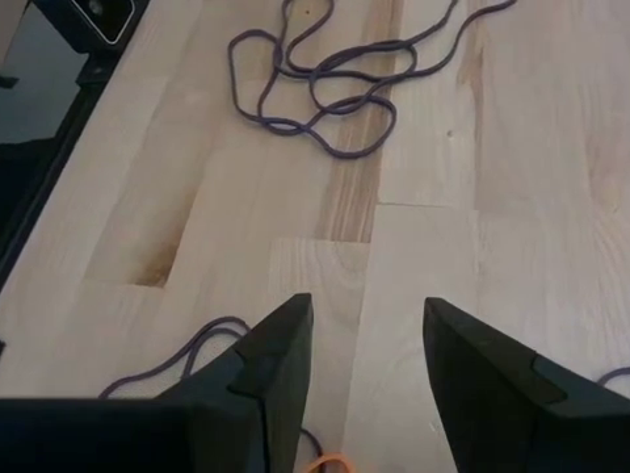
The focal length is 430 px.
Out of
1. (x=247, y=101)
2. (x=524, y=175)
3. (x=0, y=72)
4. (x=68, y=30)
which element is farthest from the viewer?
(x=0, y=72)

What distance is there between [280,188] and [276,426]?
0.159m

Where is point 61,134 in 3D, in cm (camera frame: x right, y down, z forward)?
(-15.5, -6.2, 26.5)

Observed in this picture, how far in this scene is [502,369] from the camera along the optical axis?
0.067 m

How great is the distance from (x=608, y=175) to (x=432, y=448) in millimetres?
140

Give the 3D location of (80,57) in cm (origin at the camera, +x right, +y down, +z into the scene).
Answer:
(-15.9, -12.2, 29.3)

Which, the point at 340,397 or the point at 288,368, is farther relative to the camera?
the point at 340,397

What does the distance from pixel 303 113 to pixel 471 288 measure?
12.9 centimetres

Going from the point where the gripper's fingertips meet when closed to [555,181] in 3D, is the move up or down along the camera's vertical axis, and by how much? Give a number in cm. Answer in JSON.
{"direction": "up", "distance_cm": 4.4}

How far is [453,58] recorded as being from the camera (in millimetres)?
231

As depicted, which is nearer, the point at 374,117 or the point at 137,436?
the point at 137,436

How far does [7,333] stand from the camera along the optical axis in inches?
8.22

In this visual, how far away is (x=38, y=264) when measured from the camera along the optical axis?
8.81 inches

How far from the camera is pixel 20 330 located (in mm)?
208

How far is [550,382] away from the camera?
2.46 inches

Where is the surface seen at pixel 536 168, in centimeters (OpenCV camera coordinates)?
(10.2, -3.1, 19.1)

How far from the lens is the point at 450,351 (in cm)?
8.5

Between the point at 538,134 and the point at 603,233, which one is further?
the point at 538,134

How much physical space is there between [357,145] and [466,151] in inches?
2.12

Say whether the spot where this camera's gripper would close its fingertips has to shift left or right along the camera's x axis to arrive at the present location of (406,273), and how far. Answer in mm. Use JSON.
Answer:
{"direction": "right", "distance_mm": 24}

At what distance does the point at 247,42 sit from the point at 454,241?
0.184m

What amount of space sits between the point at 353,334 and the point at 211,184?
0.109 meters

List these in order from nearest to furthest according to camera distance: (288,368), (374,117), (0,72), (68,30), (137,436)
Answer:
(137,436) → (288,368) → (374,117) → (68,30) → (0,72)

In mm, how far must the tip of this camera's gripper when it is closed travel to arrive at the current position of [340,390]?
71

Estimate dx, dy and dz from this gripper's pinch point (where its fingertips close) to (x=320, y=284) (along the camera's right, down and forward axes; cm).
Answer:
(-1.2, 0.2, 7.9)

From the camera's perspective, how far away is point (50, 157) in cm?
25.7

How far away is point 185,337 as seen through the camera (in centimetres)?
19.0
